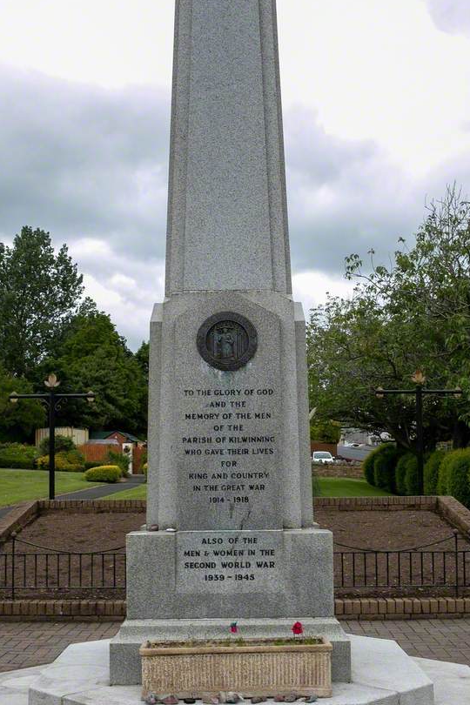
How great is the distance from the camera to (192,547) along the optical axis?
6.32 m

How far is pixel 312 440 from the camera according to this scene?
69.7 m

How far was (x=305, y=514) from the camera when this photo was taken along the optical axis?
21.7 feet

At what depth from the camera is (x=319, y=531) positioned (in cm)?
634

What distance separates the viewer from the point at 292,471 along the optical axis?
6.56 m

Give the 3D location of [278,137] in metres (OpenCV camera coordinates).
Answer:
(0.38, -1.84, 7.25)

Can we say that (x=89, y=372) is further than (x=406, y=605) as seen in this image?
Yes

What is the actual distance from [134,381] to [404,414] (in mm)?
42397

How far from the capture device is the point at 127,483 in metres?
38.5

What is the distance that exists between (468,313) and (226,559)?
12.4 m

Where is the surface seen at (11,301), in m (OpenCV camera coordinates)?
(-18.75, -4.24, 70.16)

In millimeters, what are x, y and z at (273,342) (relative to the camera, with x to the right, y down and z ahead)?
(312, -78, 6718)

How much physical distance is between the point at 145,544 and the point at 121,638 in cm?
71

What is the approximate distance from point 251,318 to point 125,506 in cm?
1062

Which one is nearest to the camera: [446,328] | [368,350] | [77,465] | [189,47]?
[189,47]

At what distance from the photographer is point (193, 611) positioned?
621cm

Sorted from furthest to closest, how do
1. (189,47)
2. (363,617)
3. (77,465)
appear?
(77,465), (363,617), (189,47)

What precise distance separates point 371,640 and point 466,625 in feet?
11.1

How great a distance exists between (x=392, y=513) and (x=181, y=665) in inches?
439

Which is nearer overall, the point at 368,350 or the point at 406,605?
the point at 406,605

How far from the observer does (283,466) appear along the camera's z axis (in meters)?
6.54

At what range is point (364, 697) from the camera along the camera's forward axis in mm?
5501

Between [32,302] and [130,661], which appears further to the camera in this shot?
[32,302]
